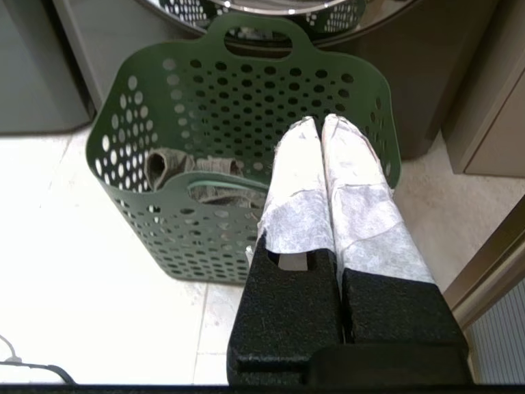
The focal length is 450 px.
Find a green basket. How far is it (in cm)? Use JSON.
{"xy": [210, 102], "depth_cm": 73.2}
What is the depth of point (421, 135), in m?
0.85
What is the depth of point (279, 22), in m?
0.62
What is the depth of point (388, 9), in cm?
61.9
